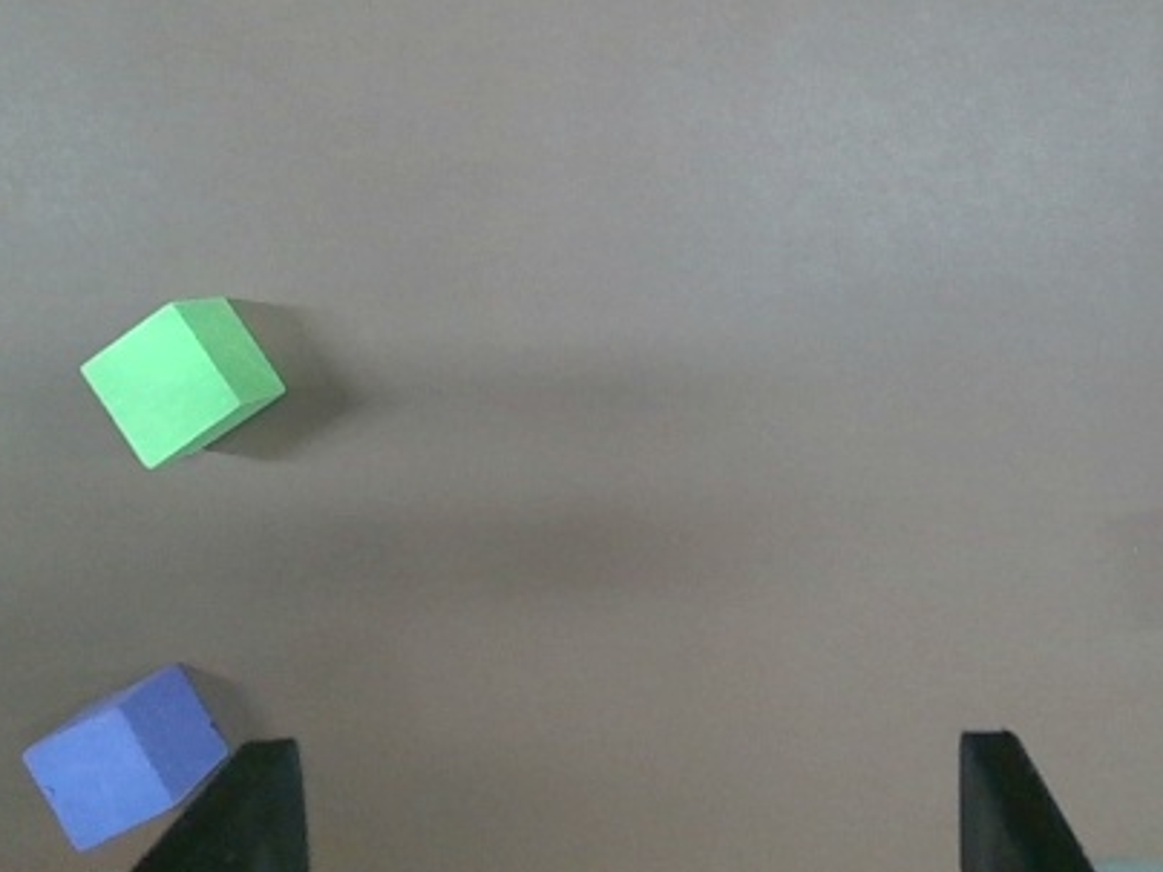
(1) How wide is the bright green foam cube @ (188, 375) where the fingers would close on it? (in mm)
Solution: About 75mm.
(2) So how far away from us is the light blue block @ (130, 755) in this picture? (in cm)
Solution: Somewhere near 55.1cm.
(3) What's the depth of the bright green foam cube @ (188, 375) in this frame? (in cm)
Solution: Maybe 53.2cm.
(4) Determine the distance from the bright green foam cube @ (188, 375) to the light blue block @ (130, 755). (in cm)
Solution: About 19.5cm, straight-line.
